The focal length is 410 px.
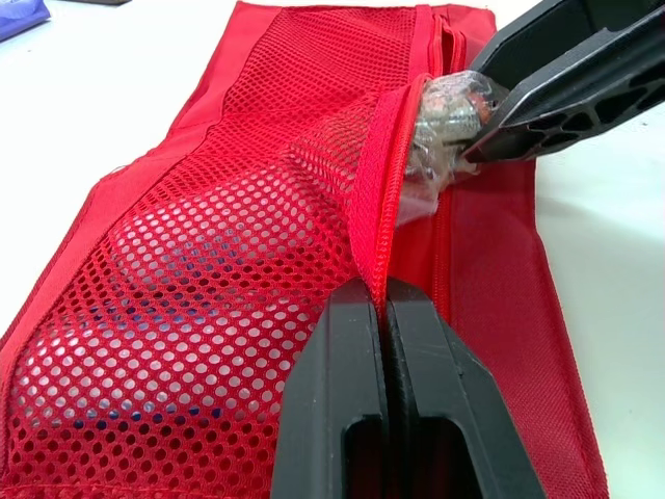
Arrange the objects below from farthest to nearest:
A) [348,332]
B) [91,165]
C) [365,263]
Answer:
1. [91,165]
2. [365,263]
3. [348,332]

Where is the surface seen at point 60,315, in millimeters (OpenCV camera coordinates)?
(-77, 17, 113)

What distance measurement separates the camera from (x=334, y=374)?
6.0 centimetres

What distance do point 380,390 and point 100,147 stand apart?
22.1cm

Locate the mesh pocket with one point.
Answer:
[230, 260]

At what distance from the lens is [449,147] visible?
137 mm

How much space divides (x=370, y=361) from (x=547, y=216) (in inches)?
4.50

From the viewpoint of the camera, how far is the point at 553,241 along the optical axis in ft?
0.46

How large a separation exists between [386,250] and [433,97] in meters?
0.08

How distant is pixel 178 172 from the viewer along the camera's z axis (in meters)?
0.16

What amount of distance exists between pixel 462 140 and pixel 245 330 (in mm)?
95

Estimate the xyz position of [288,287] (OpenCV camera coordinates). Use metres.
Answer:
(-0.013, 0.009, 0.110)

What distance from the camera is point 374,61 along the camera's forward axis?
0.20 meters

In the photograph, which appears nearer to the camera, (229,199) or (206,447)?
(206,447)

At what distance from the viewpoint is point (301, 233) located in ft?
0.40

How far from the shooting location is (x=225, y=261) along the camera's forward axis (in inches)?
4.64

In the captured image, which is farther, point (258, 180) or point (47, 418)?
point (258, 180)

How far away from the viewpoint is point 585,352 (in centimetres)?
11.4
